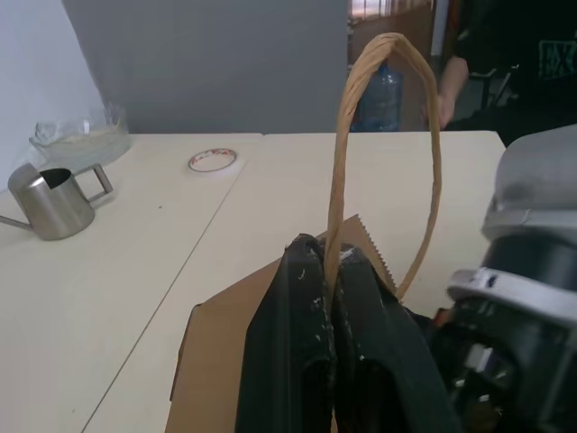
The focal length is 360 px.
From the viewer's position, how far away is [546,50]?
0.90m

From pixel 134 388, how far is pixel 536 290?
11.64 inches

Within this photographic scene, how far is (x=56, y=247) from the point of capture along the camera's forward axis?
1.545 ft

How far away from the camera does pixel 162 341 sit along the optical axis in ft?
1.09

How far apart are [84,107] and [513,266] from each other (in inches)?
34.07

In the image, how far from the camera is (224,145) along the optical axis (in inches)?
26.49

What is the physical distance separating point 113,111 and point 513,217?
87.4 cm

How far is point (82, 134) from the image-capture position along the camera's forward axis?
0.72 metres

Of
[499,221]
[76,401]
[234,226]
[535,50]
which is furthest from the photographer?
[535,50]

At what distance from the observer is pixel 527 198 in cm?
17.5

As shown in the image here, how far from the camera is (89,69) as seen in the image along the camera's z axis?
77.7 centimetres

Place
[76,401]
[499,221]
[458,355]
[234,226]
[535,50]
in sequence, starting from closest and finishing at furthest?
1. [458,355]
2. [499,221]
3. [76,401]
4. [234,226]
5. [535,50]

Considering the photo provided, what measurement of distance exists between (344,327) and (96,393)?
1.037ft

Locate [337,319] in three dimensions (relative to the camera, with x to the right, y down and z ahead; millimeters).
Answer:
(9, 18, 65)

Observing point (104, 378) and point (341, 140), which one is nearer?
point (341, 140)

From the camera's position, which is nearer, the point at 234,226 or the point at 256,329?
the point at 256,329

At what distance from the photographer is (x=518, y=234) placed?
0.562 feet

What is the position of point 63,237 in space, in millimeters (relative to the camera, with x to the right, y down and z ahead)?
(-306, 24, 482)

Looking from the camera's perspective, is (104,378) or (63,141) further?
(63,141)

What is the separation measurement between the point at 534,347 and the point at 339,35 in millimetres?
654

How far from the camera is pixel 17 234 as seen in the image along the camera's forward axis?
505 mm

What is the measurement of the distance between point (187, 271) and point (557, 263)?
13.47 inches

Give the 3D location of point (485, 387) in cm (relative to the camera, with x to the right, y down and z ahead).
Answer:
(7.5, 6.5, 13.9)
